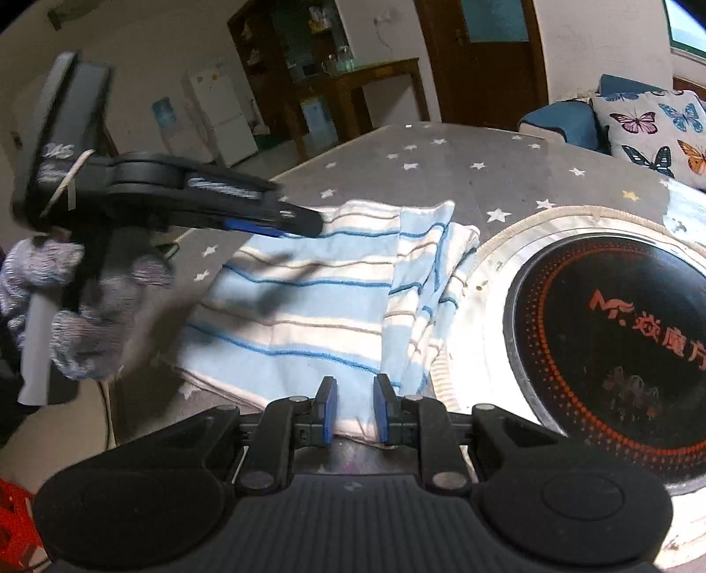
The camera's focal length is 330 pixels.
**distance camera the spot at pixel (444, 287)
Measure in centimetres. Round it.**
approx. 21 centimetres

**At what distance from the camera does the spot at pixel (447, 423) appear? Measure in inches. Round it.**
approx. 3 inches

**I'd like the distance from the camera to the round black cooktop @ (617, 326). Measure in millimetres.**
approx. 169 millimetres

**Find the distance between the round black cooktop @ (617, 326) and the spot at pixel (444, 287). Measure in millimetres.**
approx. 129 millimetres

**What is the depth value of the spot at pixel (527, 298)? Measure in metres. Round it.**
approx. 0.21 metres

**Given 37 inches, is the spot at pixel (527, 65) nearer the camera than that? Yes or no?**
no

